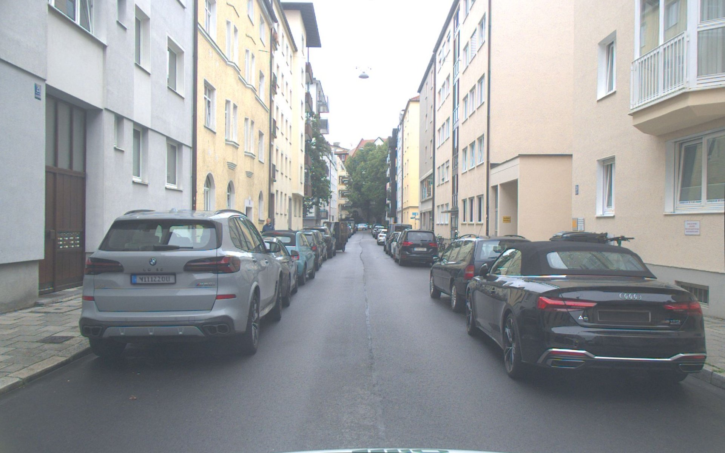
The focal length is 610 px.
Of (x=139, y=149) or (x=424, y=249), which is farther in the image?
(x=424, y=249)

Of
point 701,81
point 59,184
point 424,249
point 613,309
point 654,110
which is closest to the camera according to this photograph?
point 613,309

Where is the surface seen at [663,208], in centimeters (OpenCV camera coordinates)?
(585, -27, 1209)

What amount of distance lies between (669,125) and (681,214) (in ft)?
5.40

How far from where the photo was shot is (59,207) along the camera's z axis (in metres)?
12.1

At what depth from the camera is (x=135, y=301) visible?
677 centimetres

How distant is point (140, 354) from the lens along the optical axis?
7.54 metres

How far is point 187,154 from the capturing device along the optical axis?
19.8m

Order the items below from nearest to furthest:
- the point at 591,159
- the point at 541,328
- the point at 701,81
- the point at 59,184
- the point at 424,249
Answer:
1. the point at 541,328
2. the point at 701,81
3. the point at 59,184
4. the point at 591,159
5. the point at 424,249

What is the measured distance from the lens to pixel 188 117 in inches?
776

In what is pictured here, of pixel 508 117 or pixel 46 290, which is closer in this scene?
pixel 46 290

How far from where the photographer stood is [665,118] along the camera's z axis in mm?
10851

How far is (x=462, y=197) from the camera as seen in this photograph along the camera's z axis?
35.2 m

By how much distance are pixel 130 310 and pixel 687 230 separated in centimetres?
965

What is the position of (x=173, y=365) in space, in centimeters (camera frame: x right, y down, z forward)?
(-216, 150, 676)

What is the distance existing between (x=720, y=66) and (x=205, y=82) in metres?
17.2

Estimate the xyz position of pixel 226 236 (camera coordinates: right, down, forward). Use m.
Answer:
(-1.67, 0.15, 7.16)

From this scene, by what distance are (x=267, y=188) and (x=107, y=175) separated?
78.3 feet

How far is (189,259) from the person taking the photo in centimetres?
675

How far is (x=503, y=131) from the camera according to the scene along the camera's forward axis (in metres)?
27.4

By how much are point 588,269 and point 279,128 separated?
37858 millimetres

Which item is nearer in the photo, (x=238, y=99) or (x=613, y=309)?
(x=613, y=309)

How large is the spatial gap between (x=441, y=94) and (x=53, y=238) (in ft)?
126
